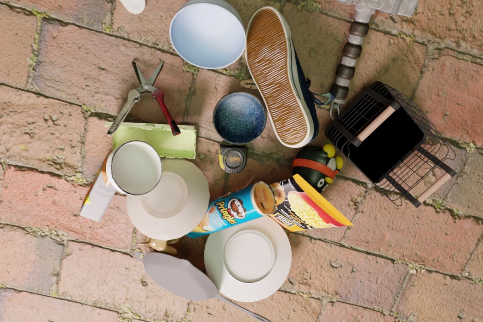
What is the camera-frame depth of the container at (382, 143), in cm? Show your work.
Edge pixels: (351, 101), (438, 188)
Real size parallel to the image plane ≈ 25.8 cm
Size in pixels = √((438 - 351)² + (188 - 101)²) = 123 px
Focal length ≈ 420 px
Depth = focal length × real size / size in pixels = 420 × 25.8 / 123 = 88.1 cm
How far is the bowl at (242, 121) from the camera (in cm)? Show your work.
Edge pixels: (212, 118), (266, 118)
Real size parallel to the image plane ≈ 11.7 cm
Size in pixels = 266 - 212 = 54 px
Depth = focal length × real size / size in pixels = 420 × 11.7 / 54 = 91.0 cm
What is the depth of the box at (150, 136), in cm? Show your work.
Edge pixels: (112, 137), (196, 142)
Real size parallel to the image plane ≈ 18.3 cm
Size in pixels = √((196 - 112)² + (142 - 137)²) = 84 px
Depth = focal length × real size / size in pixels = 420 × 18.3 / 84 = 91.5 cm
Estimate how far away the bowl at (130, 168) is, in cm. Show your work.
Edge pixels: (105, 167), (161, 167)
Real size parallel to the image plane ≈ 11.9 cm
Size in pixels = 161 - 105 = 56 px
Depth = focal length × real size / size in pixels = 420 × 11.9 / 56 = 89.2 cm
